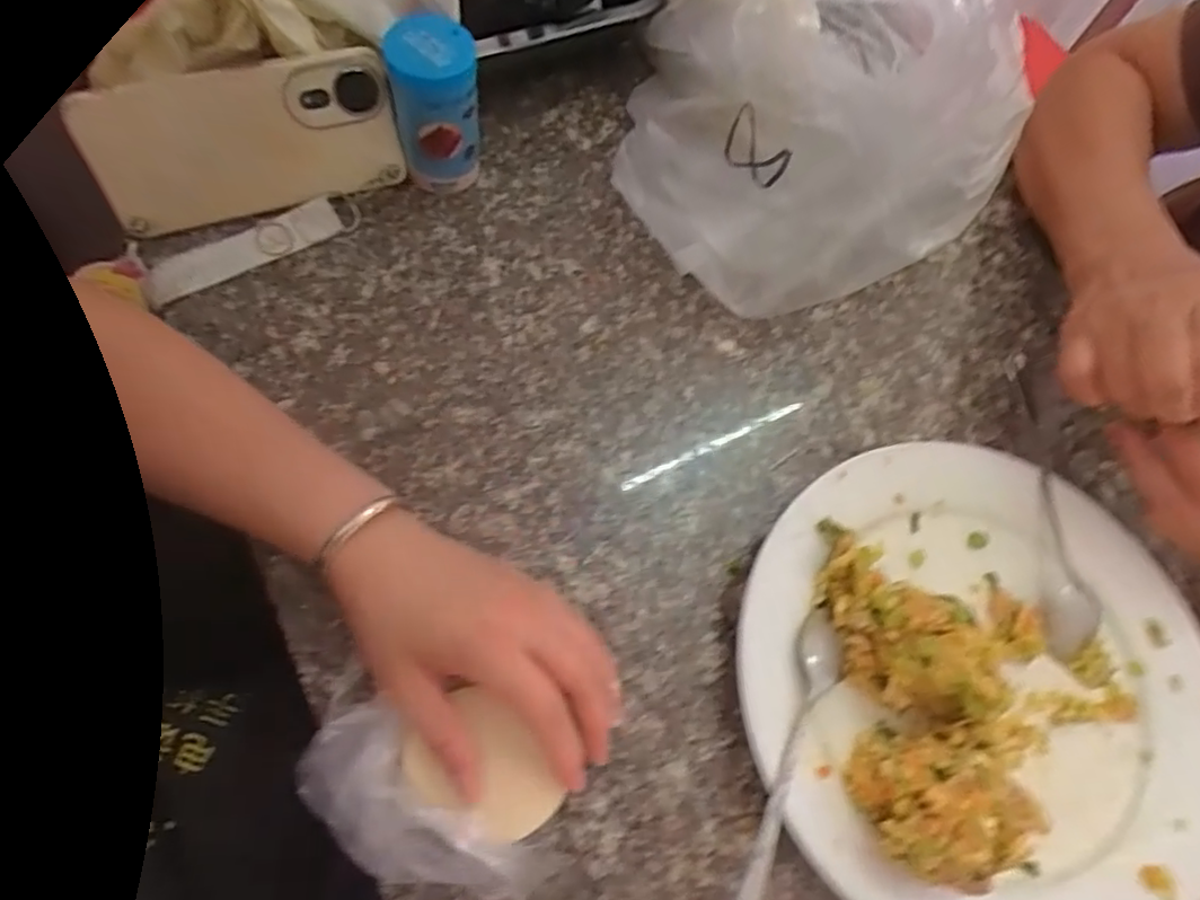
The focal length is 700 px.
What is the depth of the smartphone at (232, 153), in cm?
40.3
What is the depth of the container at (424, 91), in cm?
41.9
